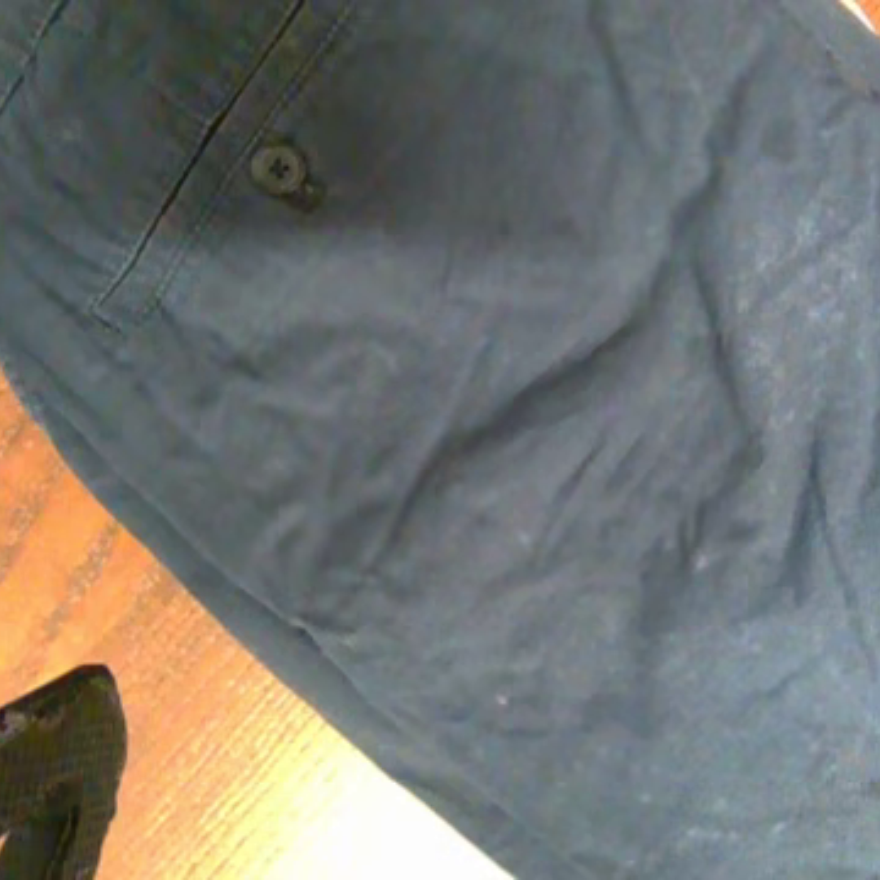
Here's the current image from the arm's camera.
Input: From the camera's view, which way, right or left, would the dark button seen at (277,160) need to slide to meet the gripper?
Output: right
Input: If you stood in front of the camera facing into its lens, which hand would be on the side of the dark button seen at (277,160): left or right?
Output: right
